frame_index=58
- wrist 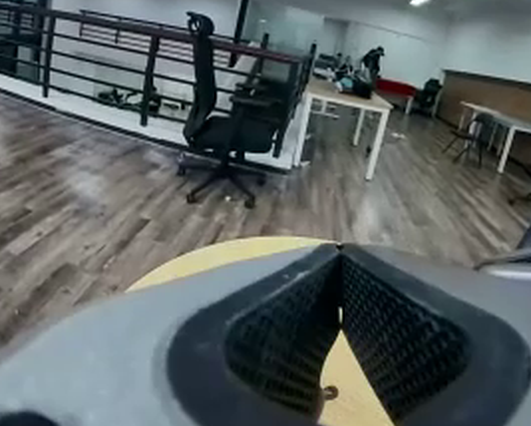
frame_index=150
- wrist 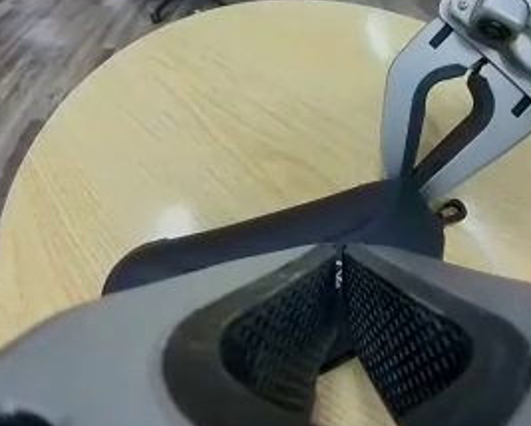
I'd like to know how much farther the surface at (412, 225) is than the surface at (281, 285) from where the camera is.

0.04 meters

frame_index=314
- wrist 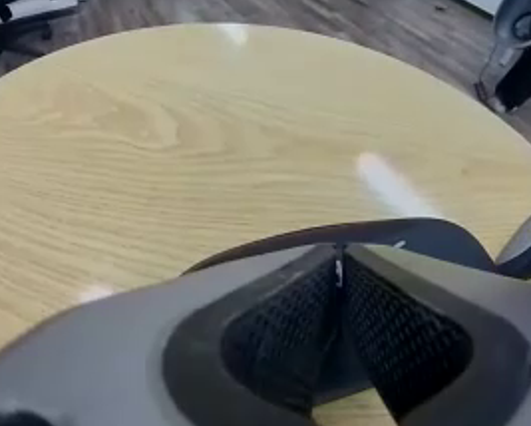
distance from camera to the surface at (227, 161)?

0.21 meters

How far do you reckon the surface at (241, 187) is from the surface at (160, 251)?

0.06 meters

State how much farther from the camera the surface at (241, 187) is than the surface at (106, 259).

0.03 meters

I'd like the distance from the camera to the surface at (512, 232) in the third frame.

0.19 meters

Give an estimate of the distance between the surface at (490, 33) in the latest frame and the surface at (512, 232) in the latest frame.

3.12 meters

